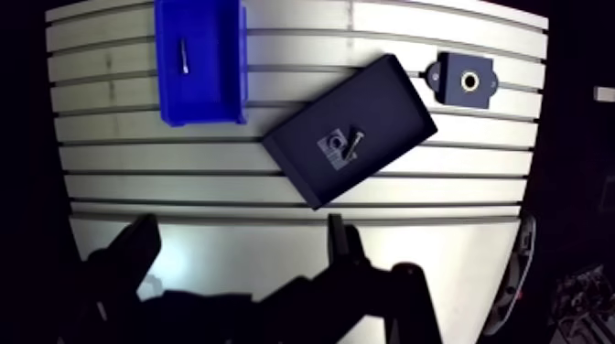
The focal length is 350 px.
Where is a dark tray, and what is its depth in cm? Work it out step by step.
Location: (372, 104)
Edges: (286, 175), (415, 89)
Size in pixels = √((415 - 286)² + (175 - 89)²) = 155 px
Real size ≈ 21.2 cm
Distance = focal length × real size / size in pixels = 350 × 21.2 / 155 = 47.9 cm
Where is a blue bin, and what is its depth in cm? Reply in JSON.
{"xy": [201, 59], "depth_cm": 43.7}
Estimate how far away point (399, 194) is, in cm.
52.1
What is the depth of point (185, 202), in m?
0.521
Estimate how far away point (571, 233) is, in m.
1.690
